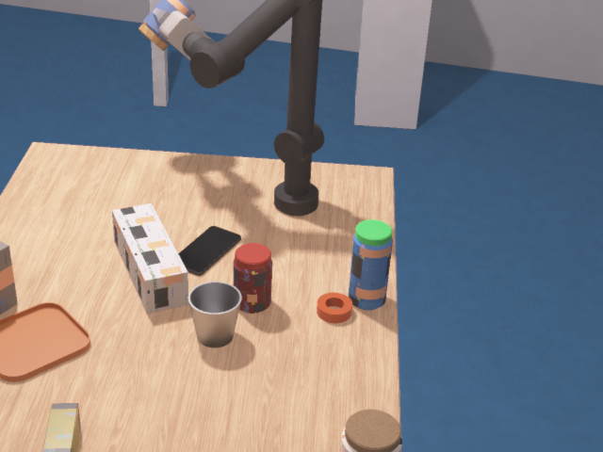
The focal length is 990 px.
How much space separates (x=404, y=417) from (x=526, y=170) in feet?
4.906

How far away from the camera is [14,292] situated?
163.3cm

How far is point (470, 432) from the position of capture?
266.1 centimetres

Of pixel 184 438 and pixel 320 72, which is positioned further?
pixel 320 72

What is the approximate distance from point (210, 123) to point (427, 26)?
0.958m

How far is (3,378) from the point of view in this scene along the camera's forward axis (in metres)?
1.495

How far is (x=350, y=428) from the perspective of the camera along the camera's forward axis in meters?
1.315

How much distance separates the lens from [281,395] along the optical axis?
1.498 meters

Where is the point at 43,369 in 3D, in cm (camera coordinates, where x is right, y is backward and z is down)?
(-39.5, -151.5, 22.1)

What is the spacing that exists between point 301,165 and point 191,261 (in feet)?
0.934

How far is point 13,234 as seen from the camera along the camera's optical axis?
1817 millimetres

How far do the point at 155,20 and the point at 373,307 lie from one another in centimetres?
70.5

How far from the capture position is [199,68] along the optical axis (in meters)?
1.720

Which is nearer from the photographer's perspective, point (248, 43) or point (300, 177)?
point (248, 43)

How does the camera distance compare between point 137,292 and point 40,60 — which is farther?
point 40,60

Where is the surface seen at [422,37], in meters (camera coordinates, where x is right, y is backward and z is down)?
(0.474, -3.867, -0.740)

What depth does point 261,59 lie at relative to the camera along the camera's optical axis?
4.605 m

